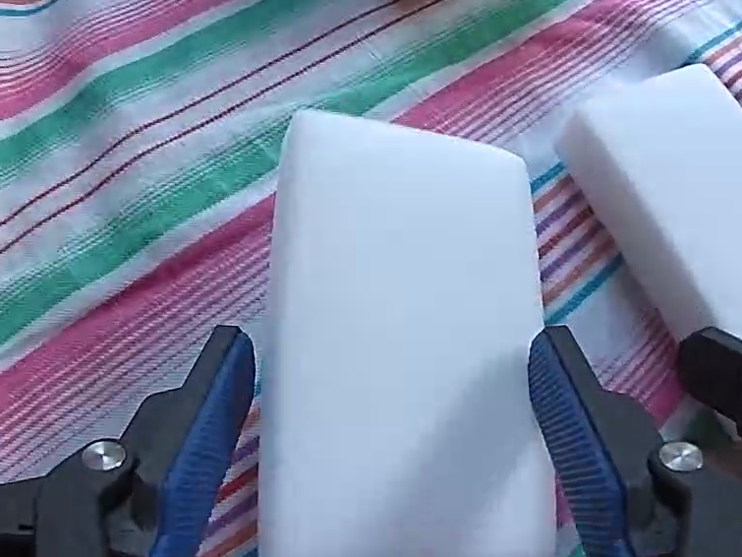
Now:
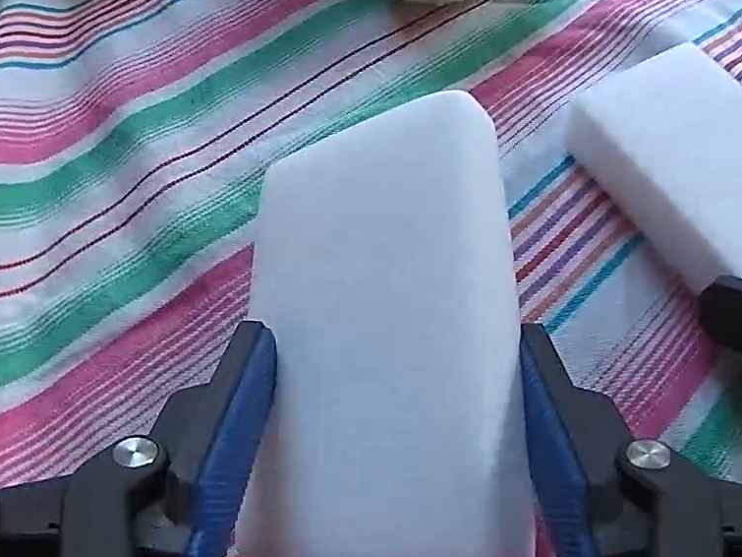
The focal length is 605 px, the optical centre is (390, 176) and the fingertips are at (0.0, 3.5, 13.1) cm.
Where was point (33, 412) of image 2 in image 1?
out of view
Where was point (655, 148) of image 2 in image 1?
[653, 175]
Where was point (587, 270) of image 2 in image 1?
[572, 283]
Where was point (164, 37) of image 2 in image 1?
out of view
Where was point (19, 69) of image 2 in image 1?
out of view
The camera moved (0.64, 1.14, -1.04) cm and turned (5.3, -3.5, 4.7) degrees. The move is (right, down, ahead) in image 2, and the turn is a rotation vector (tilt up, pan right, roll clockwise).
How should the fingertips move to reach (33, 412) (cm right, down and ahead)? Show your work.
Match in image 1: out of view, so can't triangulate
Depth ≈ 12.8 cm
Right of the camera ≈ -9.2 cm
Down from the camera ≈ 6.1 cm
From the fingertips = (right, down, depth) − fingertips = (-9.2, 6.1, 12.8) − (0.0, 3.5, 13.1) = (-9.2, 2.6, -0.3) cm
Is that point where the fingertips would close? no
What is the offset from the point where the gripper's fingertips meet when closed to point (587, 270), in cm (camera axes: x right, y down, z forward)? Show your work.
Match in image 1: (572, 283)
Lens distortion: small
Corrected for the turn = (572, 283) rotated by (-5.3, 3.5, -4.7) degrees = (628, 327)
Disparity in y = 327 − 270 = 57 px
Pixels from centre = 327 − 176 = 151 px
Depth = (focal length × move down − pixels from centre × move ahead) / disparity = (605 × 1.14 − 151 × (-1.04)) / 57 = (689.7 − (-157.04)) / 57 = 846.74 / 57 = 14.9 cm
Right of the camera ≈ 5.1 cm
Down from the camera ≈ 2.4 cm
From the fingertips = (right, down, depth) − fingertips = (5.1, 2.4, 14.9) − (0.0, 3.5, 13.1) = (5.1, -1.1, 1.8) cm
Is that point where the fingertips would close? no
